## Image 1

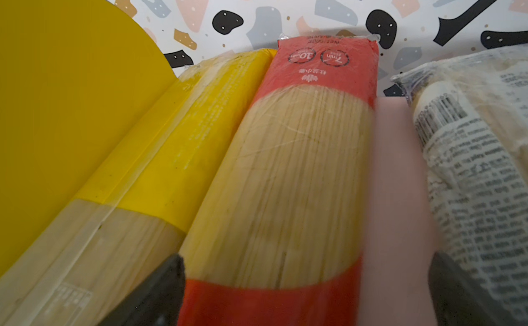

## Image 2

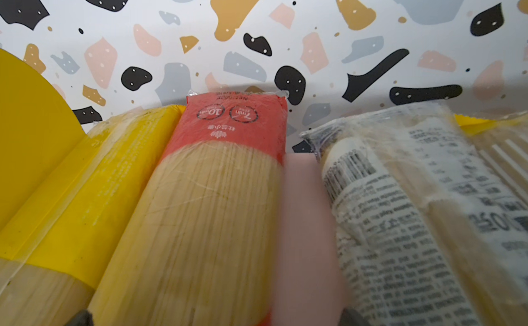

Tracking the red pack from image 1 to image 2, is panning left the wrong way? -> no
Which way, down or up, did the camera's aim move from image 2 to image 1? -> down
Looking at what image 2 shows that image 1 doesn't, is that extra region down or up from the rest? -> up
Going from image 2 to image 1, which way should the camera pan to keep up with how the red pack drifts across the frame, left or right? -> right
